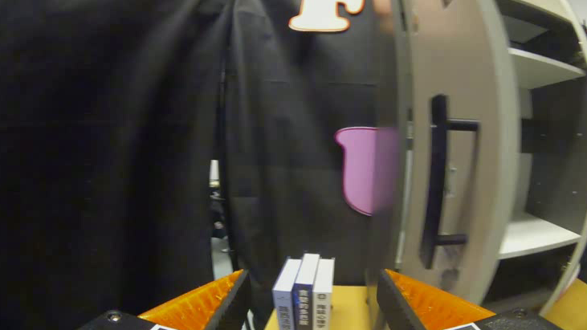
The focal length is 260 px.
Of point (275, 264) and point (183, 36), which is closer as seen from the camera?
point (183, 36)

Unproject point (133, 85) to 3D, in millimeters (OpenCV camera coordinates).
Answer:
(-331, -181, 429)

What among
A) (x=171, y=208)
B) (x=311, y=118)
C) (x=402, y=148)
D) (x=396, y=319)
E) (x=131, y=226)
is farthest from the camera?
(x=311, y=118)

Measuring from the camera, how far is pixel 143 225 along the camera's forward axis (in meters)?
0.512

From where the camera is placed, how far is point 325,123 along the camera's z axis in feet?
2.342

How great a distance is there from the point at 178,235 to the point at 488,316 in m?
0.684

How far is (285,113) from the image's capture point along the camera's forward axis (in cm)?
72.7

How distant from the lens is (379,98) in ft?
1.867

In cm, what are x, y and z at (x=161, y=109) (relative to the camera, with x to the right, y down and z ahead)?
(-30.1, -14.0, 51.6)

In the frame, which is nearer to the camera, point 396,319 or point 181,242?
point 396,319

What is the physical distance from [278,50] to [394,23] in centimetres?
43.5

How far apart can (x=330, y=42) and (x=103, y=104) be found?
24.22 inches

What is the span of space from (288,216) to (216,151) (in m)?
0.310

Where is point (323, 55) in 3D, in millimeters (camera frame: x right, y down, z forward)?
(81, -363, 679)

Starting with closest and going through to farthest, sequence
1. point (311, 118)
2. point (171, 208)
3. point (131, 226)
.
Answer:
point (131, 226)
point (171, 208)
point (311, 118)

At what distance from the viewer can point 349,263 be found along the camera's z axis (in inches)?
30.72

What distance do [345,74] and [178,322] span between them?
72.7 centimetres

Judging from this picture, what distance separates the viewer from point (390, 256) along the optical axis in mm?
387

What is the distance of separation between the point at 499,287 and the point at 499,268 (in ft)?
0.373

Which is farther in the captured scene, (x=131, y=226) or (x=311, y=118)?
(x=311, y=118)

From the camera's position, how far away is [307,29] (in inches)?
25.99

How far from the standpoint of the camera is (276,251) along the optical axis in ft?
2.603

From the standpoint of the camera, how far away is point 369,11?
625 millimetres
